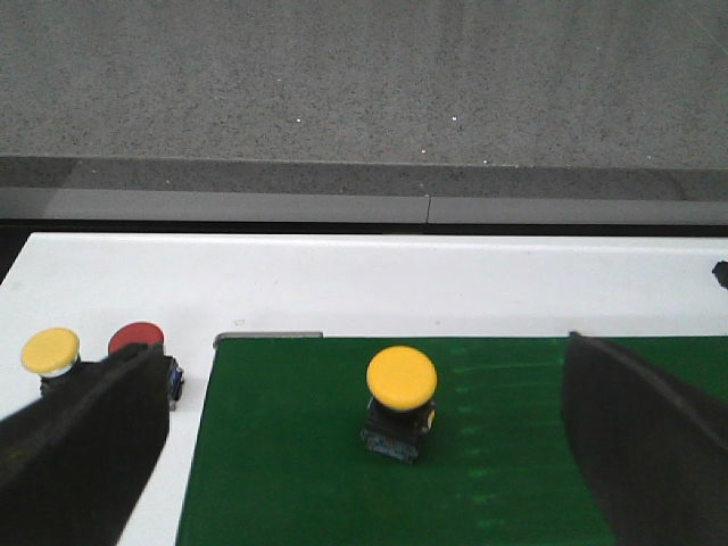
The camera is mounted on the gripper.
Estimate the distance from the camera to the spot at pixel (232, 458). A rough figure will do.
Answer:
About 35 centimetres.
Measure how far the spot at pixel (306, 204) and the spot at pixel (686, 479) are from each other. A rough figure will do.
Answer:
About 51 centimetres.
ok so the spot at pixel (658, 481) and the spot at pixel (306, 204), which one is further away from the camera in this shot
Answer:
The spot at pixel (306, 204).
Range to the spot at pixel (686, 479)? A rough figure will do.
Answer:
About 7 centimetres.
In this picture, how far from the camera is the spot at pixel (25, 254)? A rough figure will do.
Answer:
About 56 centimetres.
